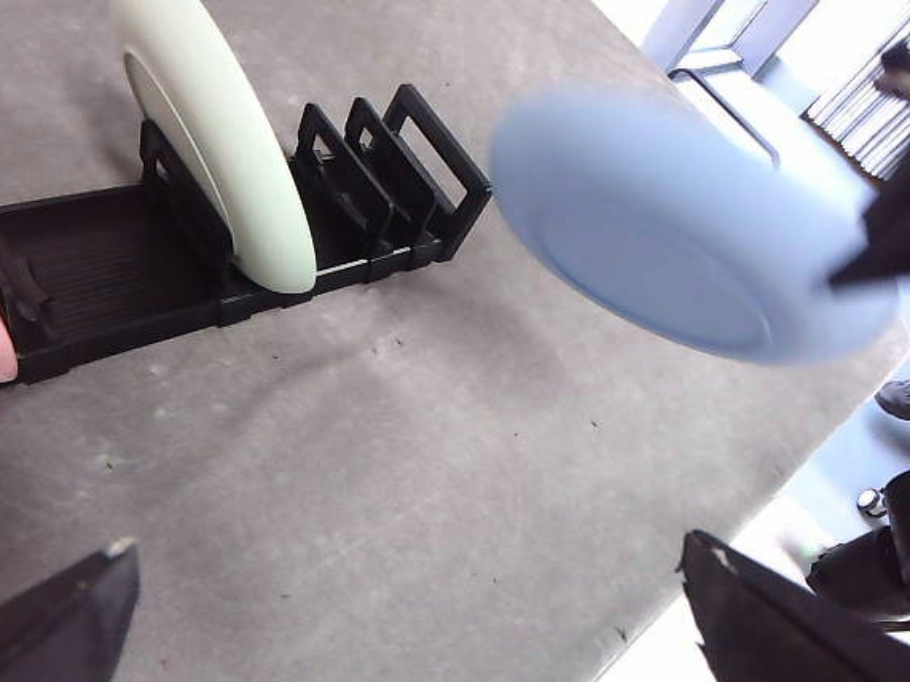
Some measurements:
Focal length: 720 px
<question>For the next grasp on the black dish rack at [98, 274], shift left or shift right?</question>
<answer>left</answer>
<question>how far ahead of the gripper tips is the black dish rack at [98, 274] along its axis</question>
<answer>around 13.7 inches</answer>
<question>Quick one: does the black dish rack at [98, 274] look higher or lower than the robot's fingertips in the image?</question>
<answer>higher</answer>
